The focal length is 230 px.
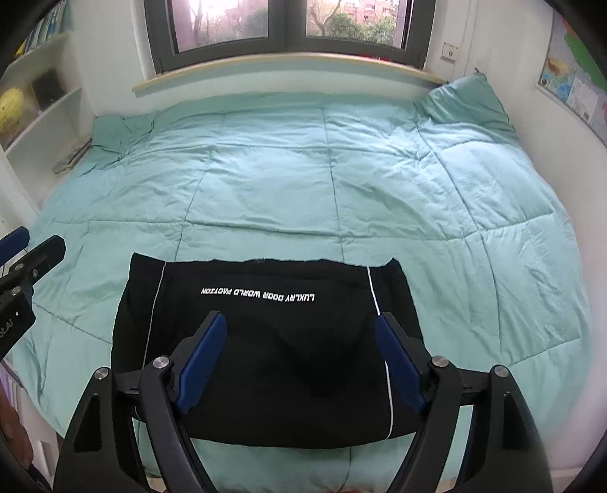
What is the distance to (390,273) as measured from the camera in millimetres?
395

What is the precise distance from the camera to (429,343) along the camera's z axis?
0.378 m

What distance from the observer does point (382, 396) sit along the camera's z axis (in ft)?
0.922

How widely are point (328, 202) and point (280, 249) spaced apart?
0.580 ft

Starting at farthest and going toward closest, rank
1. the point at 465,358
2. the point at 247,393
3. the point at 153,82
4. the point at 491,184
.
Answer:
the point at 153,82
the point at 491,184
the point at 465,358
the point at 247,393

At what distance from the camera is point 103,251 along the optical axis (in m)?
0.458

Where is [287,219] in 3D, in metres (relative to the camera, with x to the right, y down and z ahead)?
(-0.038, -0.071, 0.540)

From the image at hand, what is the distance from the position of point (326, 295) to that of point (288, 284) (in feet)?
0.206

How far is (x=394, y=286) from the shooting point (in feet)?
1.249

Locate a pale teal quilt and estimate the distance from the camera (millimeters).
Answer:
(304,182), 607 millimeters

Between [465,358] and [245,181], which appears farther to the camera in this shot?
[245,181]

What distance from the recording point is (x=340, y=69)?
71.6 cm

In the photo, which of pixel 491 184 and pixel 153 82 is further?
pixel 153 82

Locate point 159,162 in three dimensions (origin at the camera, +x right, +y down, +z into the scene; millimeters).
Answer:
(-491, -298, 649)

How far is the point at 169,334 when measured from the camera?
32.4 cm

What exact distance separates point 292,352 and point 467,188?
2.006ft

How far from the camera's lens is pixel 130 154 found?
27.71 inches

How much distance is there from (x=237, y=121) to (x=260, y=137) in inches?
6.05

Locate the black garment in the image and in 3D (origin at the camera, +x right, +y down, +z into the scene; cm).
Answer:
(266, 341), at (-5.3, 13.1, 31.3)
